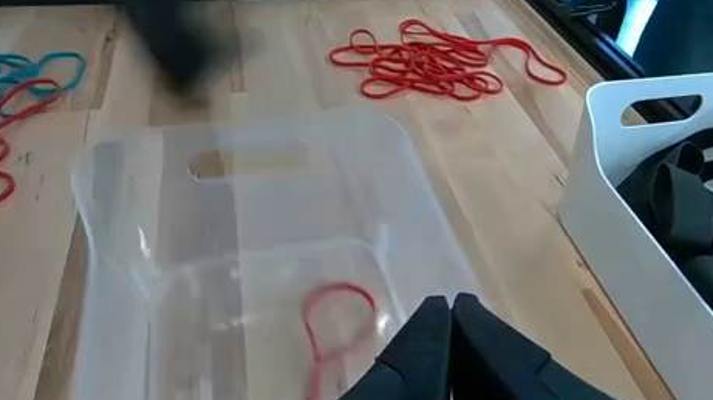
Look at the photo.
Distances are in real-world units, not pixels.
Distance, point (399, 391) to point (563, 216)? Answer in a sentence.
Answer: It comes to 26.2cm.
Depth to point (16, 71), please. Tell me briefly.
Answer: Maybe 41.3cm.
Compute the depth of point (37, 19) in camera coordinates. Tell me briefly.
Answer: 47.8cm or so.
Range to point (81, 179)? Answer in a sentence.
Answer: Its depth is about 32.4cm.
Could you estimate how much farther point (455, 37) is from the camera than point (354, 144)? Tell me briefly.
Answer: 11.7cm farther.
